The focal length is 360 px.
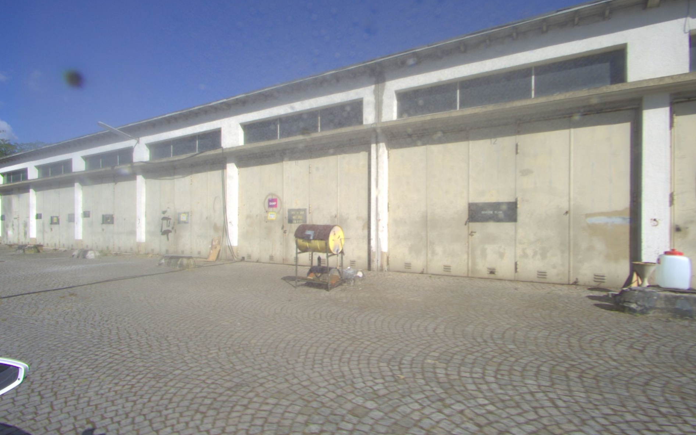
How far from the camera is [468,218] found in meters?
8.93

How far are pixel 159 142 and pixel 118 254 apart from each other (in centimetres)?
498

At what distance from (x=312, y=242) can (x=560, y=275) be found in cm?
545

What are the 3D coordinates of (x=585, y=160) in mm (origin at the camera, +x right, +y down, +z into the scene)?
(5063, -1163, 7717)

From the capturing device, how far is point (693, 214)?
6809mm

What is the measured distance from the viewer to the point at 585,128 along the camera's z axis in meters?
7.71

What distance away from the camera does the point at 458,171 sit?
357 inches

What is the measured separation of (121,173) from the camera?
17474mm

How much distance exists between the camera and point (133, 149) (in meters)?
17.1

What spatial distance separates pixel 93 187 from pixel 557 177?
2096 centimetres

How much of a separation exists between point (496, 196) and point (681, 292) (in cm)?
395

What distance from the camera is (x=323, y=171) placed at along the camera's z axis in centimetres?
1122

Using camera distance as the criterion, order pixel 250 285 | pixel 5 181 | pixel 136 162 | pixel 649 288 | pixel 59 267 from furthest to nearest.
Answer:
pixel 5 181, pixel 136 162, pixel 59 267, pixel 250 285, pixel 649 288

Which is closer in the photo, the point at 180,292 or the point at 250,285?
the point at 180,292

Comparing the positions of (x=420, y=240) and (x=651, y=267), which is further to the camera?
(x=420, y=240)

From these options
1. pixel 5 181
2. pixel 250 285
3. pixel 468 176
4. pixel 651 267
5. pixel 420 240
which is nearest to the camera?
pixel 651 267

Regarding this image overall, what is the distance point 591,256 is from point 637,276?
0.82 m

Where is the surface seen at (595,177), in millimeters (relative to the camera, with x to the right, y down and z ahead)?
(5209, -820, 7618)

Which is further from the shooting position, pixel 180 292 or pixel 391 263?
pixel 391 263

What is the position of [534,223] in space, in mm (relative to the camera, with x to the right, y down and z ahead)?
(4233, 138, 8193)

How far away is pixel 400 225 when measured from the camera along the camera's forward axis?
9865 mm

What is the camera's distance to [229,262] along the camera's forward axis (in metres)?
12.5

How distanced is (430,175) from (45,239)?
24132mm
